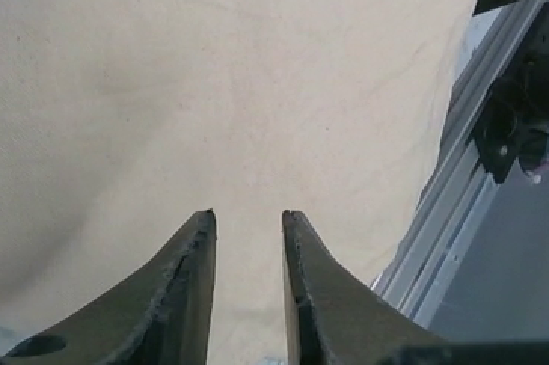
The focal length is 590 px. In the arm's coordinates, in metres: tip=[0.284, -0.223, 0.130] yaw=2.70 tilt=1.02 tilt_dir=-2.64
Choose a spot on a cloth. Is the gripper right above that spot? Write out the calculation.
Cloth: pixel (207, 11)
Where the gripper would land: (120, 182)
Error right in the image ≈ 0.032 m
Error up in the image ≈ 0.058 m
Image right, in the arm's axes = (cos(yaw), sin(yaw)) = (cos(2.70), sin(2.70)) = (-0.904, 0.427)
Image up, in the arm's axes = (-sin(yaw), cos(yaw)) = (-0.427, -0.904)
Move = error right × image right + error up × image up = 0.032 × (-0.904, 0.427) + 0.058 × (-0.427, -0.904) = (-0.054, -0.039) m
Goal = tip + move = (0.284, -0.223) + (-0.054, -0.039) = (0.230, -0.262) m
Length of the move = √((-0.054)² + (-0.039)²) = 0.067 m
Lined up (within 0.02 m)? 0.067 ≥ 0.02, so no
